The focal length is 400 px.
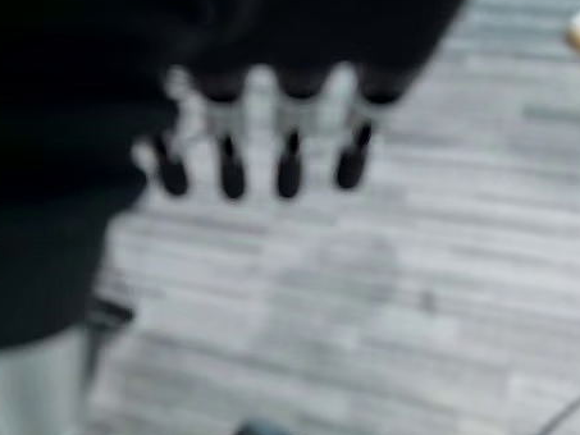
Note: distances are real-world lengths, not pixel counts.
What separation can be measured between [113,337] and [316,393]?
0.343m

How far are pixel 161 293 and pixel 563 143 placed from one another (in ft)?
2.245

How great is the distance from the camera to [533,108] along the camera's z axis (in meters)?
0.707

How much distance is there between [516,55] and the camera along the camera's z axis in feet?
2.470

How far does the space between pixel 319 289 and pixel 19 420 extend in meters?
0.465

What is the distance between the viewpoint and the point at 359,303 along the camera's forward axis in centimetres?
61.4

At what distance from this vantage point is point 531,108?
0.707m

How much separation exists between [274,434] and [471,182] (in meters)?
0.488

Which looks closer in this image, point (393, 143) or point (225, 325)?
point (225, 325)

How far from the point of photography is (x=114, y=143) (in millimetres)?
139

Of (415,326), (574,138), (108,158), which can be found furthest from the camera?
(574,138)

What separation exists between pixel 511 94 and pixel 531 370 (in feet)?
1.466

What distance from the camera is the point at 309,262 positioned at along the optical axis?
651 millimetres

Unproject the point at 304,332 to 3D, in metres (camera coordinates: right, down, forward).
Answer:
(0.022, 0.176, 0.607)

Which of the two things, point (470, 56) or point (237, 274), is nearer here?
point (237, 274)

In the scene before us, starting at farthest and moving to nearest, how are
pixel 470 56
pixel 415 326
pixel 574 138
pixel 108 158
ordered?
pixel 470 56, pixel 574 138, pixel 415 326, pixel 108 158

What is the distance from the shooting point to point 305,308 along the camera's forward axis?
62.1 centimetres

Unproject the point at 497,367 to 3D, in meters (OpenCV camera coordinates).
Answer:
(0.286, 0.208, 0.555)

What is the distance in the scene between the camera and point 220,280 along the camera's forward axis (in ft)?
2.152

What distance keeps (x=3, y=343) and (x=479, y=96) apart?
0.759 meters

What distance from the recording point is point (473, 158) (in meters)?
0.686

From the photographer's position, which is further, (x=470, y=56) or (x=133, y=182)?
(x=470, y=56)

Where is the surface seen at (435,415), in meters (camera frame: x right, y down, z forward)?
(0.201, 0.272, 0.539)
